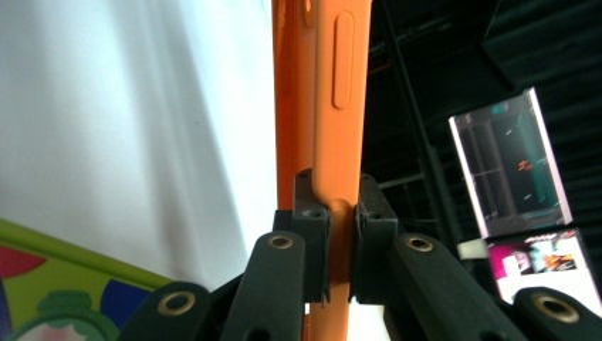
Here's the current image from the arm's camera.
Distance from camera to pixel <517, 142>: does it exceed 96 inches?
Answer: No.
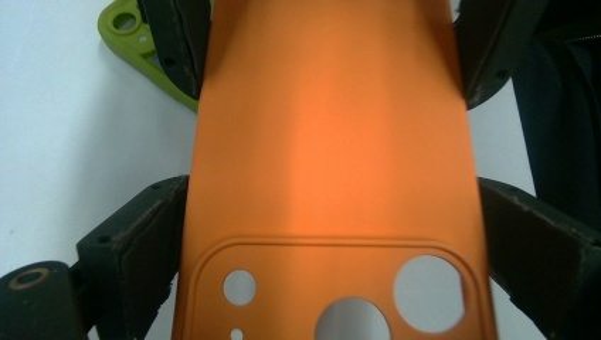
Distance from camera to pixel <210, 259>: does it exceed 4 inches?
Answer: No.
